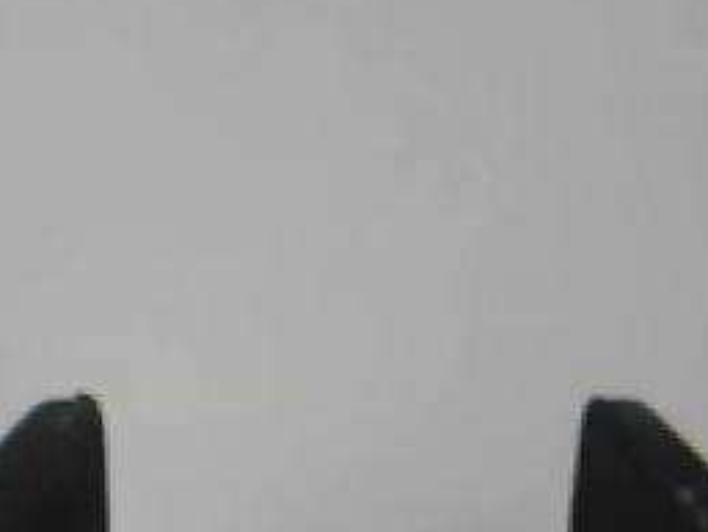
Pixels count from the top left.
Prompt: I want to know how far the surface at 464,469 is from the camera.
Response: 35.6 cm

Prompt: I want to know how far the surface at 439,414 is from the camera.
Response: 36.2 cm

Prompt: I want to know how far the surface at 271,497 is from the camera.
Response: 35.0 cm

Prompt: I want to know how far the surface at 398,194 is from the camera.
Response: 39.2 cm

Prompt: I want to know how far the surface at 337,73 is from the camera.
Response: 41.1 cm

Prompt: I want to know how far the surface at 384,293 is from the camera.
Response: 37.7 cm

